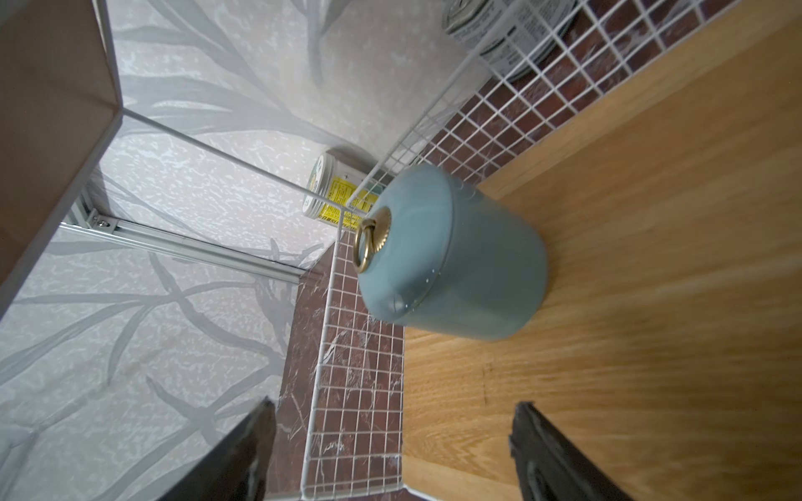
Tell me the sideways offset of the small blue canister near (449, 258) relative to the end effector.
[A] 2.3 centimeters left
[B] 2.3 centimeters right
[B]
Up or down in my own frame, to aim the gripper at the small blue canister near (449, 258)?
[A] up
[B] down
[A]
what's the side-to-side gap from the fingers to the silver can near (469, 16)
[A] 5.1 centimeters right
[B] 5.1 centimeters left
[A]
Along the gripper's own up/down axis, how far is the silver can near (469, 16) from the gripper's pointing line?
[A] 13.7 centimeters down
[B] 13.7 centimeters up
[B]
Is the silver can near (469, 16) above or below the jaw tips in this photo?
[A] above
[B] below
[A]
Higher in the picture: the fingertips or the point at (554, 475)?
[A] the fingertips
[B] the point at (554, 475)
[A]
